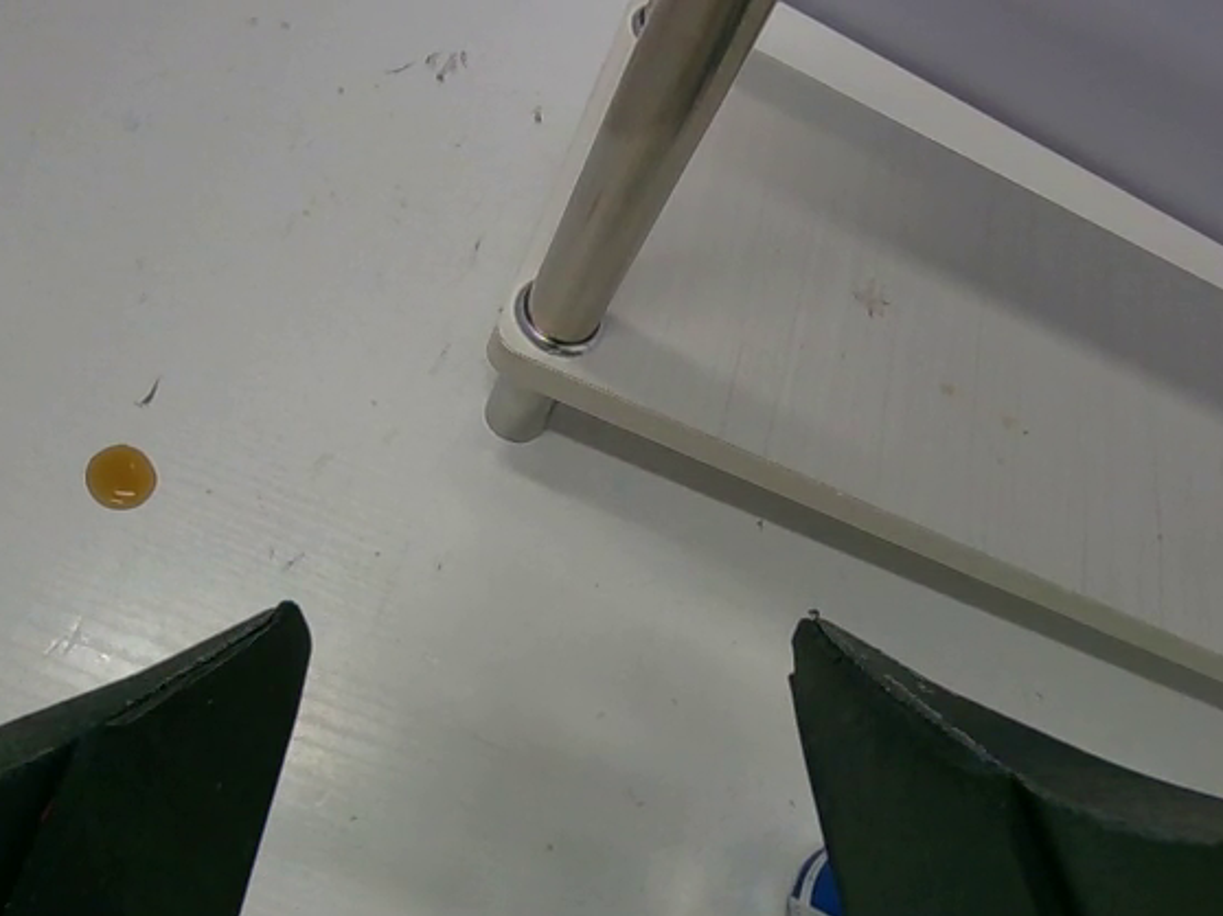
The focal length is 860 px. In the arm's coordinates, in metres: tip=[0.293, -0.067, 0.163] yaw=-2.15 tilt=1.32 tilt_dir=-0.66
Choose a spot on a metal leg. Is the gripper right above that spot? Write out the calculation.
Metal leg: pixel (693, 49)
Spot straight below the gripper: (413, 766)
Offset right in the image ~ 0.021 m
Offset up in the image ~ 0.125 m
Image right, in the arm's axes = (cos(yaw), sin(yaw)) = (cos(-2.15), sin(-2.15)) = (-0.547, -0.837)
Image up, in the arm's axes = (-sin(yaw), cos(yaw)) = (0.837, -0.547)
Move = offset right * image right + offset up * image up = 0.021 * (-0.547, -0.837) + 0.125 * (0.837, -0.547) = (0.093, -0.086) m
New position = tip + move = (0.293, -0.067) + (0.093, -0.086) = (0.386, -0.153) m
Length of the move = sqrt(0.093**2 + (-0.086)**2) = 0.127 m
Lined up (within 0.02 m)? 0.127 >= 0.02, so no
